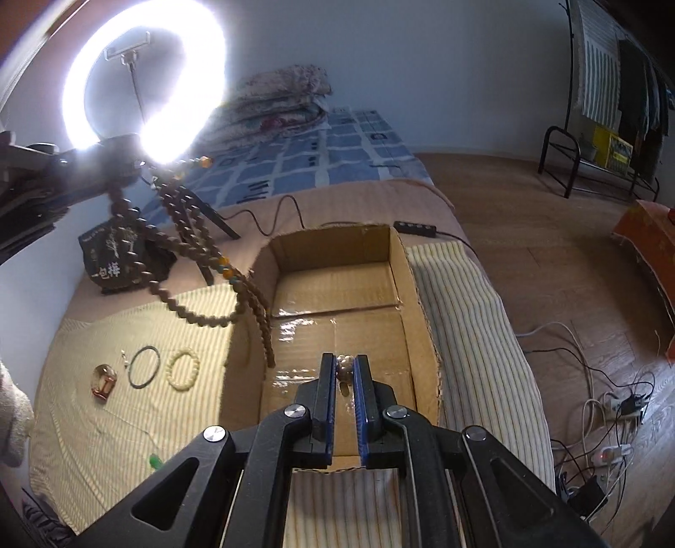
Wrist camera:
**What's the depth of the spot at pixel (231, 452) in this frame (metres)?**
0.062 metres

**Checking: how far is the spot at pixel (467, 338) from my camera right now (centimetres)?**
26.6 centimetres

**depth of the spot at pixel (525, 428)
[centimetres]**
19.0 centimetres

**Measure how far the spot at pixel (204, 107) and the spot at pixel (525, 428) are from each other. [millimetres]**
525 millimetres

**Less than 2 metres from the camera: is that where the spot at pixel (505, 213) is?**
yes

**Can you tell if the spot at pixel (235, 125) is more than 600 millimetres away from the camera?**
yes

